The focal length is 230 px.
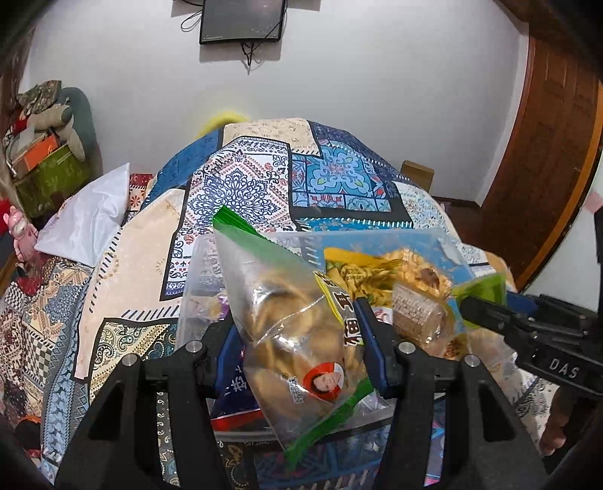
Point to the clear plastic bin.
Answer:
(192, 285)

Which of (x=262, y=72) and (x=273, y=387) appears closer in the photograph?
(x=273, y=387)

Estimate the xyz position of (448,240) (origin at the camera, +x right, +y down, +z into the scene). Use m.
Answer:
(0.253, -0.006, 0.345)

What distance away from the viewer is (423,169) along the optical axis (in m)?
1.112

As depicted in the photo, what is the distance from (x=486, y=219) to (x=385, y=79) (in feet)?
4.959

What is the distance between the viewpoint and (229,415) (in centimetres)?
12.5

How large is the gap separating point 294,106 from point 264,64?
290 mm

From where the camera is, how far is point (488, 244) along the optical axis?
144.1cm

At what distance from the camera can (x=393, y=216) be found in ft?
1.329

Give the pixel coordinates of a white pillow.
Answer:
[91, 214]

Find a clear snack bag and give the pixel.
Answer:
(291, 323)

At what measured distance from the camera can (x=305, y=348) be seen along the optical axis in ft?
0.274

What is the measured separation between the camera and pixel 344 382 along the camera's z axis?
0.265 ft

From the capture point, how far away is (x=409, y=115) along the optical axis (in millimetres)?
1173

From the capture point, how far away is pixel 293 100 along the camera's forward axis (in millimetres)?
1061

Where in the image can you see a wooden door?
(546,150)

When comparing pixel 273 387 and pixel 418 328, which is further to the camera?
pixel 418 328

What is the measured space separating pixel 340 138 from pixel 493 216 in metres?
1.875

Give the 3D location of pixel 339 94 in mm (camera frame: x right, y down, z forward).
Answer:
(203, -813, 1062)

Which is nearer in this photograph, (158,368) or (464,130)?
(158,368)

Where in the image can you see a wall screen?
[240,18]

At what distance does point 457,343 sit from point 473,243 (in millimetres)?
1741
